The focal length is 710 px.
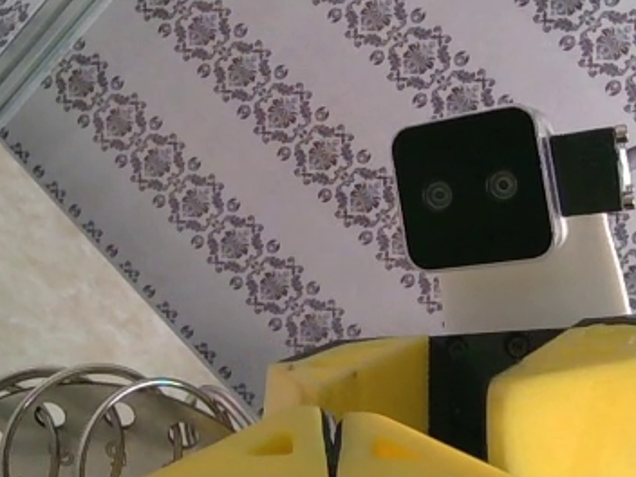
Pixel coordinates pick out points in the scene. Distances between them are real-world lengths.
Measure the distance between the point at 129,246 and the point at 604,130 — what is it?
25.38 inches

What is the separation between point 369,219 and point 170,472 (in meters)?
0.64

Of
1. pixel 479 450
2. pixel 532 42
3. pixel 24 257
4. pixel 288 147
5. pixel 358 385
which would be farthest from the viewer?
pixel 288 147

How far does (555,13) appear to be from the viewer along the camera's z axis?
651 mm

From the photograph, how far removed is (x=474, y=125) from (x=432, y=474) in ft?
0.44

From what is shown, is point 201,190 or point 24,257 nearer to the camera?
point 24,257

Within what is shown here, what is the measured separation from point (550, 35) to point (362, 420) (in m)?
0.64

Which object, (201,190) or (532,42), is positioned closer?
(532,42)

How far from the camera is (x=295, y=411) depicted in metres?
0.09

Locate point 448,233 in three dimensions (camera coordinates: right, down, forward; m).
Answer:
(0.037, -0.001, 0.199)

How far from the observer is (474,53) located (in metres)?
0.67

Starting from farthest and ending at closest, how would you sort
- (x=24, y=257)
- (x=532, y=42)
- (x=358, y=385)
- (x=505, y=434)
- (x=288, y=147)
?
1. (x=288, y=147)
2. (x=532, y=42)
3. (x=24, y=257)
4. (x=358, y=385)
5. (x=505, y=434)

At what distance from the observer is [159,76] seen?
0.74 m

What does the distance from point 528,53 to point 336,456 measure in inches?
25.41

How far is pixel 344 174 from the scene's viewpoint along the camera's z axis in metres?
0.71

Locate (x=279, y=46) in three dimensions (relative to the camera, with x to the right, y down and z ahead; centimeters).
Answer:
(-3.9, -19.4, 70.7)

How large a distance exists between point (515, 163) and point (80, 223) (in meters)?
0.66

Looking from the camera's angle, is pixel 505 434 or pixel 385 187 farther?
pixel 385 187

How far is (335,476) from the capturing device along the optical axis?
7.6cm

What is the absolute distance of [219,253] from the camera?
749mm

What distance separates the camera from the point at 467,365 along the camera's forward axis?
183mm

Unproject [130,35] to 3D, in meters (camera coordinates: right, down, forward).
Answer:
(-0.196, -0.213, 0.735)

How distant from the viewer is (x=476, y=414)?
7.14 inches
